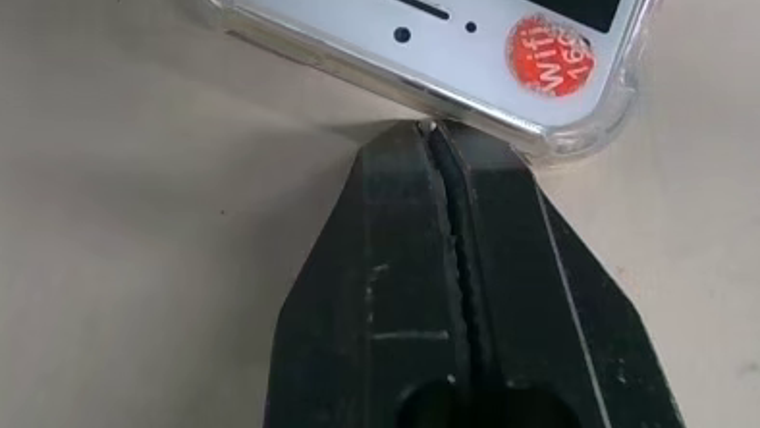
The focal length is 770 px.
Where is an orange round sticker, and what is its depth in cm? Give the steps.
Location: (550, 54)
Edges: (508, 40), (590, 79)
Size in the image = sqrt((590 - 508)^2 + (79 - 40)^2) = 91 px
True size ≈ 1.2 cm
Distance from the camera = focal length * true size / size in the image = 770 * 1.2 / 91 = 10.2 cm
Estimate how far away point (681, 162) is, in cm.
10.5
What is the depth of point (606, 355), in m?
0.060
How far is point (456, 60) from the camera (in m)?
0.100
